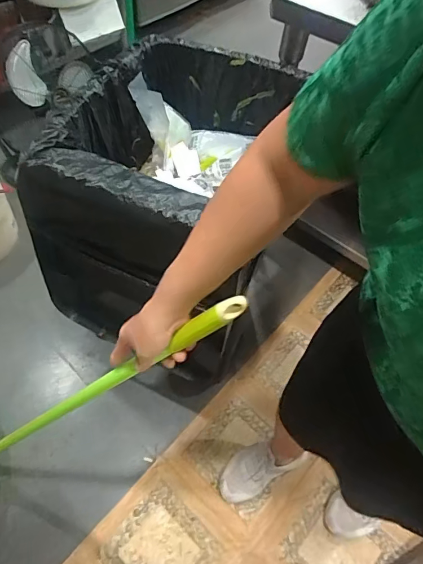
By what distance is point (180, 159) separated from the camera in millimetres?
951

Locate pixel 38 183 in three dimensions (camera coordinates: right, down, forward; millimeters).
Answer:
(-294, -168, 663)

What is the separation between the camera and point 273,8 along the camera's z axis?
0.884 meters

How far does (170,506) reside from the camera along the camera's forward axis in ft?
3.428

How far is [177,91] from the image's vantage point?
0.915m

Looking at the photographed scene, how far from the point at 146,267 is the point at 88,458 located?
2.158 ft

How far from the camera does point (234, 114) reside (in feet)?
3.091

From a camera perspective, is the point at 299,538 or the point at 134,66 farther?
the point at 299,538

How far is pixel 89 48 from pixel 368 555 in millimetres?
1922

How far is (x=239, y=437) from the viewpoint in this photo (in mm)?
1140

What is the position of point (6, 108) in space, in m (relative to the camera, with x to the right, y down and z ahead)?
(-0.828, -0.703, 1.550)

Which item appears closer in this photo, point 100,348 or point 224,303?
point 224,303

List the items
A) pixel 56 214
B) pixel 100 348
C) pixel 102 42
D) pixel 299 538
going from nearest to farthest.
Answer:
pixel 56 214, pixel 299 538, pixel 100 348, pixel 102 42

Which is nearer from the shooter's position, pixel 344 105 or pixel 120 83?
pixel 344 105

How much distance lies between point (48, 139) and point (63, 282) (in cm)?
38.0

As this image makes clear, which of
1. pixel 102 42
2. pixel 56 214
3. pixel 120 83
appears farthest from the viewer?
pixel 102 42

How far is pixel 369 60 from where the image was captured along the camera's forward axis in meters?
0.234

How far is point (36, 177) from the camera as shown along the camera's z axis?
65.1cm

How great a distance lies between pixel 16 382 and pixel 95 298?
415mm

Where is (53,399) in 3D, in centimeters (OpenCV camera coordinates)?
(-44.6, 32.5, 113.8)

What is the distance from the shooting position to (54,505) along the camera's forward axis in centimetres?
102.0

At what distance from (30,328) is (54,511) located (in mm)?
516

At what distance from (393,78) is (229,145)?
797 mm
